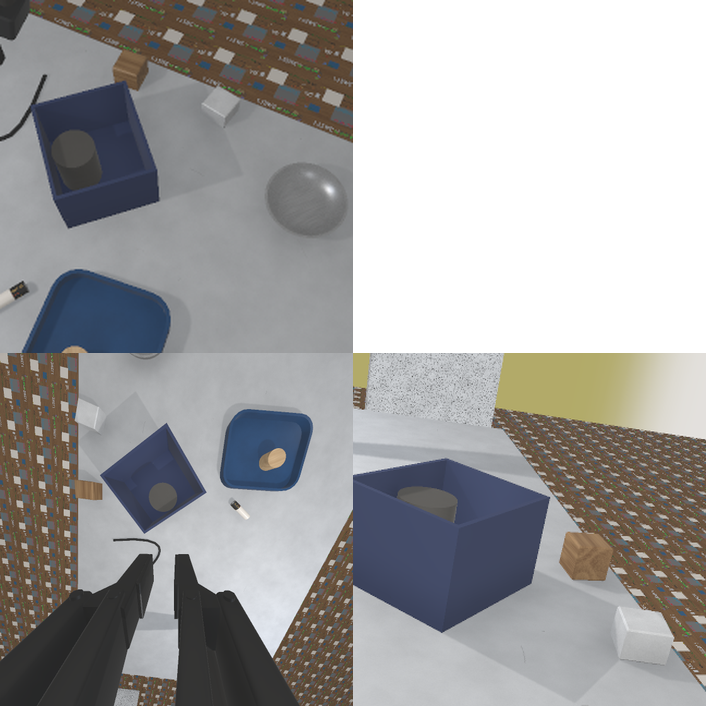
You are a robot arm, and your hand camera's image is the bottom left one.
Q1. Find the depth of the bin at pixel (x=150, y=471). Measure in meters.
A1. It's 0.265 m away.

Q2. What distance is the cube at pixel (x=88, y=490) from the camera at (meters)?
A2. 0.243 m from the camera.

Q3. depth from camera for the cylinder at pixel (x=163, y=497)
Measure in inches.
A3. It's 8.5 in away.

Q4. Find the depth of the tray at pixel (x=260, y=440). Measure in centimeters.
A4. 25.2 cm.

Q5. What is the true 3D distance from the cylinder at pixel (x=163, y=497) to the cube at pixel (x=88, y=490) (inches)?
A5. My estimate is 6.0 in.

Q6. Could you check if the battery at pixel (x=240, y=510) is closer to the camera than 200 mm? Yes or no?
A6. no

